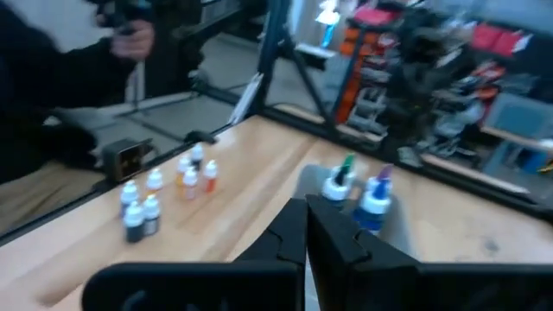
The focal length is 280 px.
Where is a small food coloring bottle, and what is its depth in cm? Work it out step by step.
Position in the image: (210, 169)
Edges: (210, 161), (210, 192)
Size in the image = 192 - 161 = 31 px
Actual size ~ 4.8 cm
Distance = focal length * actual size / size in the image = 280 * 4.8 / 31 = 43.4 cm
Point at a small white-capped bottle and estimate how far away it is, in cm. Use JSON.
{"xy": [133, 218], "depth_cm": 29.1}
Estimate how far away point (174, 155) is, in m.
0.485
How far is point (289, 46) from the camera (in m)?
0.666
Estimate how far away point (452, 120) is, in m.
1.987
